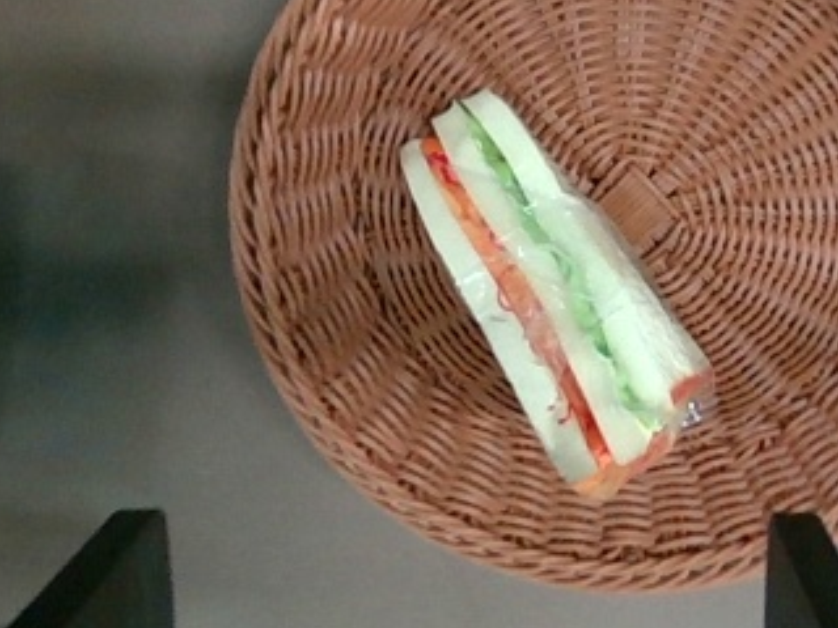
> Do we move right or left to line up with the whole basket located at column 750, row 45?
right
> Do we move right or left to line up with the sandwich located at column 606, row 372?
right
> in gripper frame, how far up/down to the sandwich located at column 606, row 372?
down by 2.6 cm
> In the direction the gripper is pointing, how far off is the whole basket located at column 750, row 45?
about 23.5 cm
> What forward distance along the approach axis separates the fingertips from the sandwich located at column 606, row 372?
about 15.1 cm
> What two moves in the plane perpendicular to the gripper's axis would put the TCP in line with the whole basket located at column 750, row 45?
right by 8.8 cm, up by 7.3 cm
